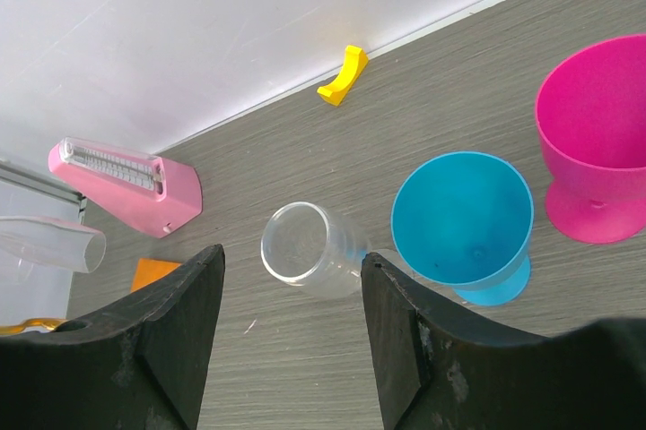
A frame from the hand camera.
Across the image, toward the pink goblet, which way does the small yellow curved block seen at 331,91 need to go? Left or right?
=> right
Which direction, right or left, would a robot push the blue cup to get it to the pink goblet?
=> right
Taking the pink goblet as the reference, is the small yellow curved block seen at 331,91 farther or closer from the camera's point of view?
=> farther
To get to the small yellow curved block seen at 331,91, which way along the depth axis does the blue cup move, closer to the camera or farther from it?
=> farther
To get to the blue cup, does the pink goblet need to travel up or down in the frame?
=> down
